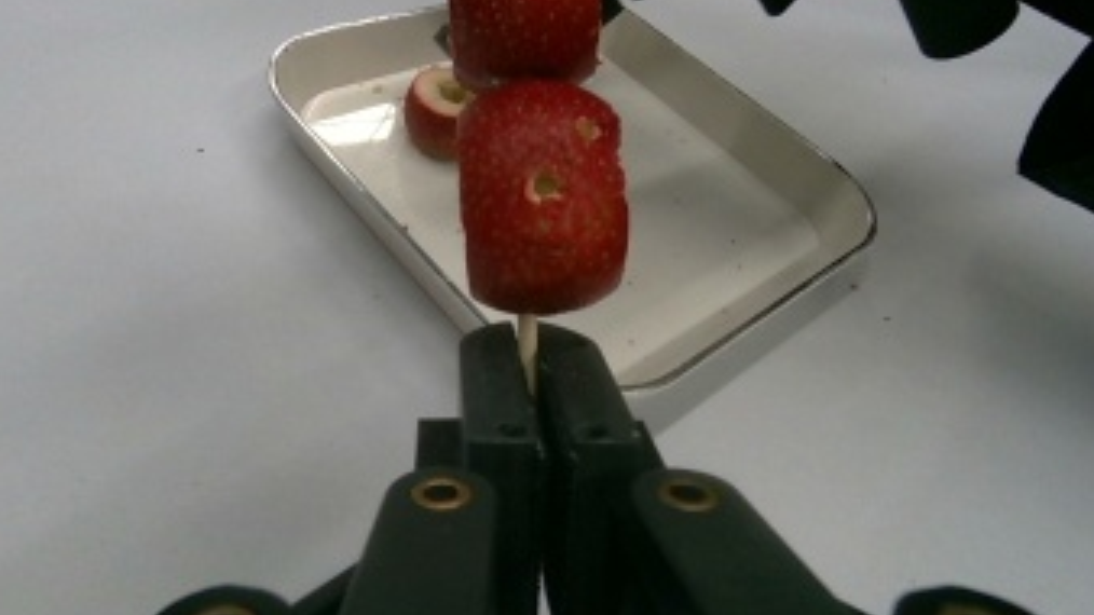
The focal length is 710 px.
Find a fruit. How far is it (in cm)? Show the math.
Pixel: (542, 179)
Opposite edges: (543, 82), (543, 312)
Apparent size = 312 - 82 = 230 px
Actual size ≈ 2.8 cm
Depth = focal length * actual size / apparent size = 710 * 2.8 / 230 = 8.6 cm
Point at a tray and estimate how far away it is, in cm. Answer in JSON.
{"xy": [752, 215], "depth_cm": 23.0}
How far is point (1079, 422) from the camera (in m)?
0.204
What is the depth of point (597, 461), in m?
0.075
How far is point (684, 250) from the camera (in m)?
0.211
